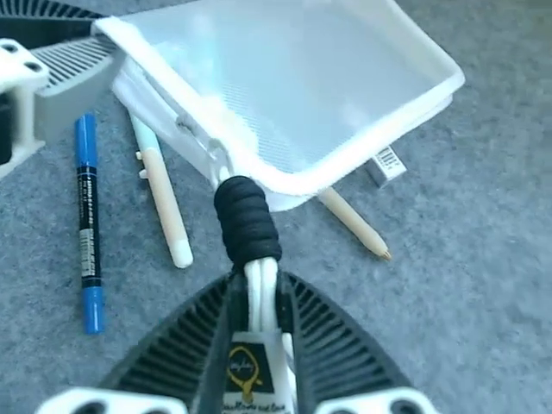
distance camera to the black grip located at (x=247, y=223) (centimetres)	12.6
the point at (x=8, y=137) camera depth (centimetres)	12.6
viewer distance to the small white tag located at (x=383, y=162) (centimetres)	25.2
distance camera to the cream pen located at (x=164, y=199) (centimetres)	23.8
dist the small white tag located at (x=383, y=162) to the black grip located at (x=247, y=223) (centimetres)	15.2
the point at (x=398, y=290) camera depth (centimetres)	24.0
lens-to-wooden pencil located at (x=354, y=223) distance (centimetres)	24.5
